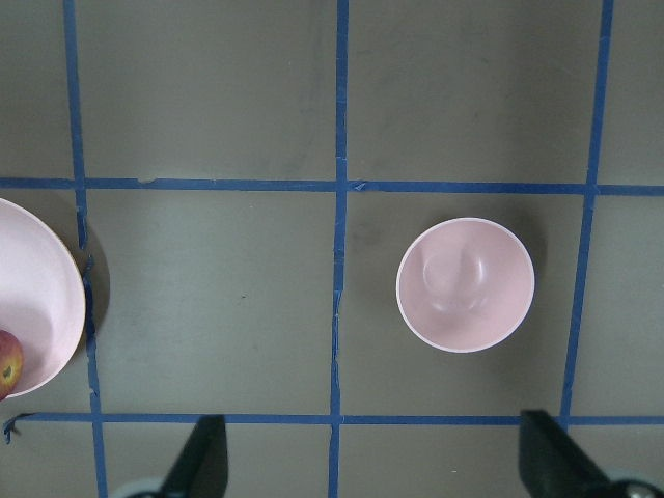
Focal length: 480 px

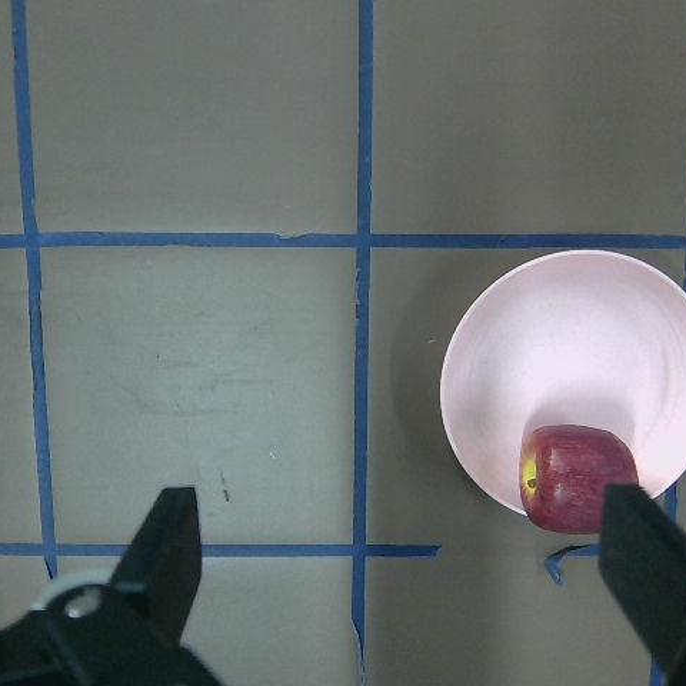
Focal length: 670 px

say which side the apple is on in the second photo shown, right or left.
Right
